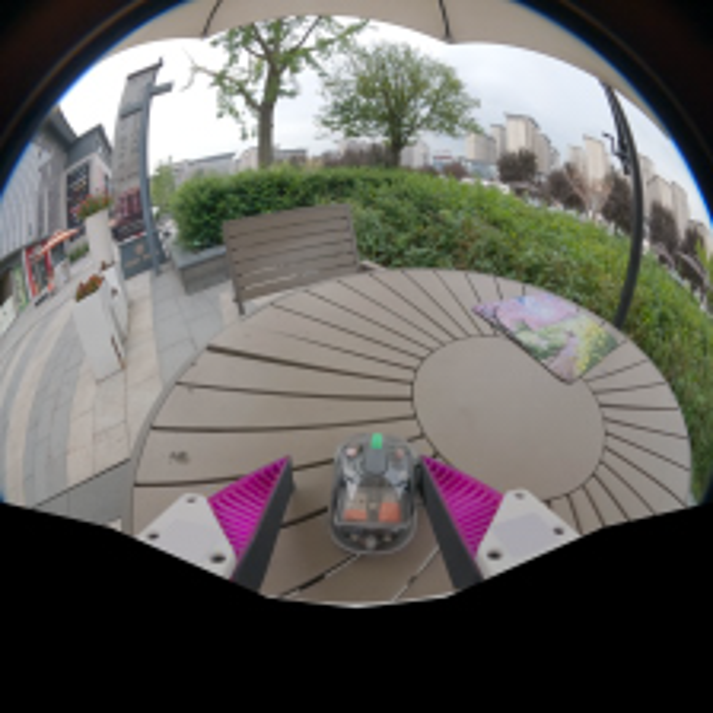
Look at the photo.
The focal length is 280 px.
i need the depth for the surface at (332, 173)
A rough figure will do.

Its depth is about 321 cm.

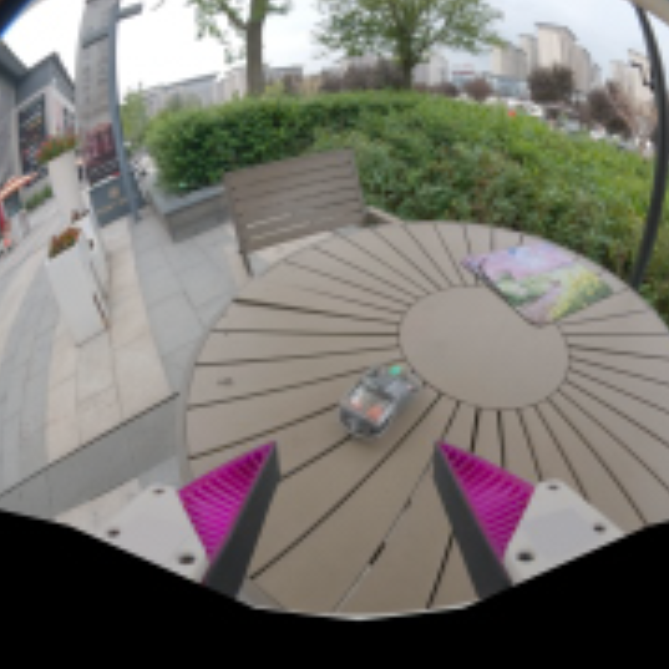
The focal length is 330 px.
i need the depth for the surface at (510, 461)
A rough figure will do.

Its depth is about 28 cm.

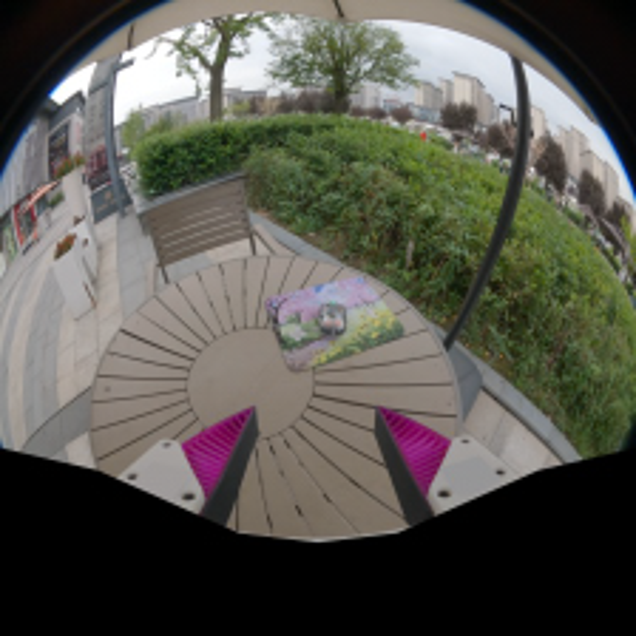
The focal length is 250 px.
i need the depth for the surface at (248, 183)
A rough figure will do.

Its depth is about 271 cm.

